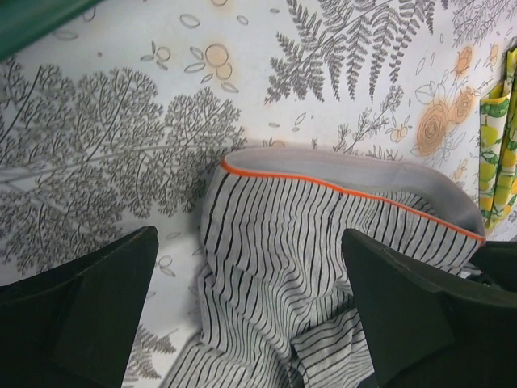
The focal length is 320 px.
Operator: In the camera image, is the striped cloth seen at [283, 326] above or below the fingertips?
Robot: below
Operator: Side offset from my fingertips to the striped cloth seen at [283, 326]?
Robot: right 2.3 cm
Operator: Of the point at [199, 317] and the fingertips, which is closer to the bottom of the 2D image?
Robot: the point at [199, 317]
